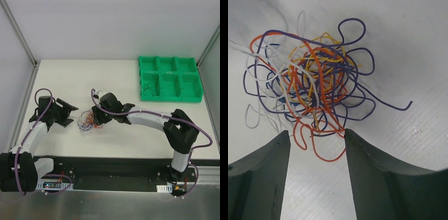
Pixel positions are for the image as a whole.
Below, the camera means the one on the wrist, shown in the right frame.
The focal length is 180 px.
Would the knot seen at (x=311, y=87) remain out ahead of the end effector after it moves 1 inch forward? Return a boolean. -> True
